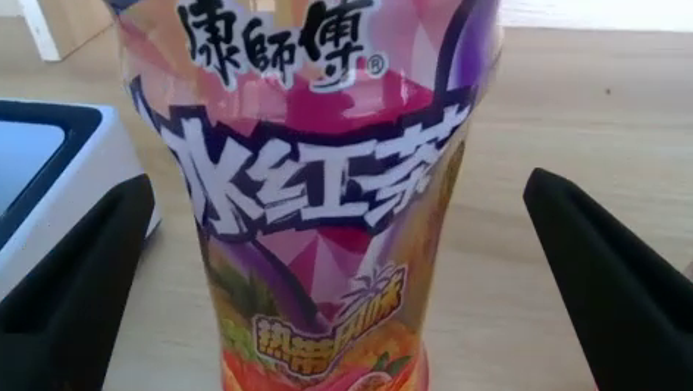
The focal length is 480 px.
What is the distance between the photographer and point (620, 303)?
0.09 meters

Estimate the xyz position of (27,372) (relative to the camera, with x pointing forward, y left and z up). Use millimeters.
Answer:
(65, 46, -26)

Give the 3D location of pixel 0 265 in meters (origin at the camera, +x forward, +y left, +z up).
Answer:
(0.136, 0.104, -0.021)

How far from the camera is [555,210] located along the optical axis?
0.374 feet

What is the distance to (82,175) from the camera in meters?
0.17

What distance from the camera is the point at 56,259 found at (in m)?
0.08

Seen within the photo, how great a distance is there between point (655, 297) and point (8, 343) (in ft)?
0.35

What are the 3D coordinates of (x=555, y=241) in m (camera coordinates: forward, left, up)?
(0.114, -0.048, -0.011)

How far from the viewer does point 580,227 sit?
104 millimetres

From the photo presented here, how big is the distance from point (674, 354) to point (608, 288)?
18 mm

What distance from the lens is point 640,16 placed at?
0.33 meters

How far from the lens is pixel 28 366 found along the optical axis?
65mm

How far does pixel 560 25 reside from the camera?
1.104 feet

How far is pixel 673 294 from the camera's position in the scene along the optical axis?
0.285 feet
